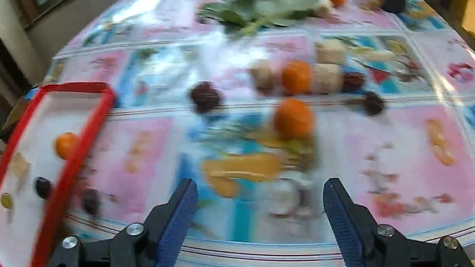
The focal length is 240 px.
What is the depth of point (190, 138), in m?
0.222
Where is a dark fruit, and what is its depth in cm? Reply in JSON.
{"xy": [373, 102], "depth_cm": 19.9}
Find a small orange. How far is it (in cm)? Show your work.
Location: (293, 120)
Edge pixels: (273, 118), (313, 118)
Size in the image = 313 - 273 = 40 px
True size ≈ 3.2 cm
Depth = focal length * true size / size in the image = 240 * 3.2 / 40 = 19.2 cm
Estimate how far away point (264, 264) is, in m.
0.141
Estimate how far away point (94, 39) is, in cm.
35.9
